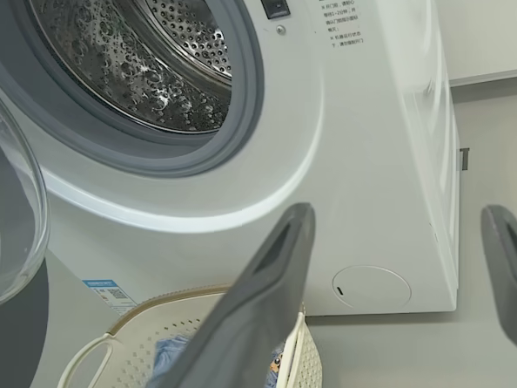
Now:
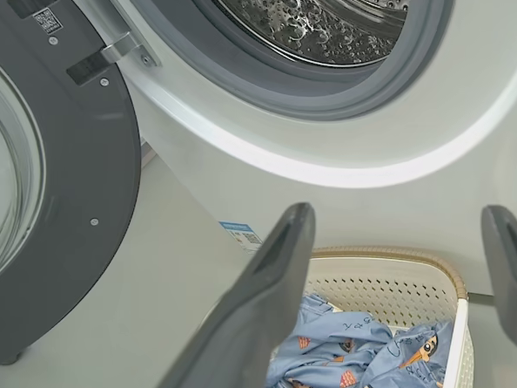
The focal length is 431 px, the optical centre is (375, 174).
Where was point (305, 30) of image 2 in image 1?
[166, 101]
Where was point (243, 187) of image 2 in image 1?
[106, 242]
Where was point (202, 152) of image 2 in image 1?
[65, 212]
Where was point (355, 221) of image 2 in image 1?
[213, 262]
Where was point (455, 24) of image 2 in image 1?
[267, 103]
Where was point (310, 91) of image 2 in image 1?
[164, 154]
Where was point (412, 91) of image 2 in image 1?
[245, 151]
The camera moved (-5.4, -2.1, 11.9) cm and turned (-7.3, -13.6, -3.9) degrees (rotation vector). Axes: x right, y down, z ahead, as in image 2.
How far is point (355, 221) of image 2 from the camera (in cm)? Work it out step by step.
Same point in image 1: (213, 262)
Lens distortion: small
Without the rotation = (213, 262) rotated by (7.3, 13.6, 3.9) degrees = (320, 195)
Parallax in x = 320 - 355 = -35 px
Pixels from centre = 320 - 375 = -55 px
Depth = (focal length · move right - pixels from centre · move ahead) / parallax = (431 · (-5.4) - (-55) · 11.9) / (-35) = (-2327.4 - (-654.5)) / (-35) = -1672.9 / (-35) = 47.8 cm
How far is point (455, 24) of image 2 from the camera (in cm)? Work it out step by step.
Same point in image 1: (267, 103)
Lens distortion: small
Without the rotation = (267, 103) rotated by (7.3, 13.6, 3.9) degrees = (377, 44)
Parallax in x = 377 - 455 = -78 px
Pixels from centre = 377 - 375 = 2 px
Depth = (focal length · move right - pixels from centre · move ahead) / parallax = (431 · (-5.4) - 2 · 11.9) / (-78) = (-2327.4 - 23.8) / (-78) = -2351.2 / (-78) = 30.1 cm
